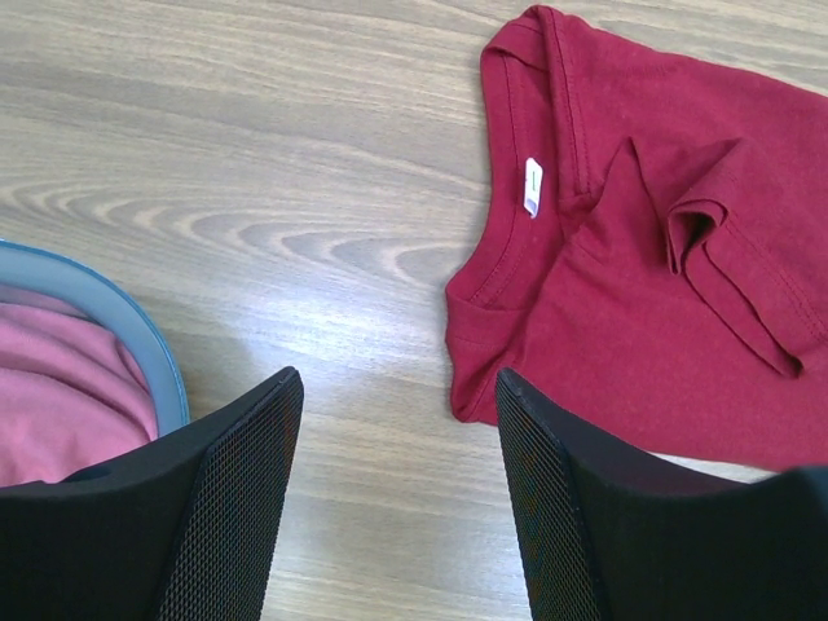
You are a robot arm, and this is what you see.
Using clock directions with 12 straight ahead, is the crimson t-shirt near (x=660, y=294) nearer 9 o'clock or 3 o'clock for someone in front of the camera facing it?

9 o'clock

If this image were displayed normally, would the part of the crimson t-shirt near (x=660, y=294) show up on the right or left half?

right

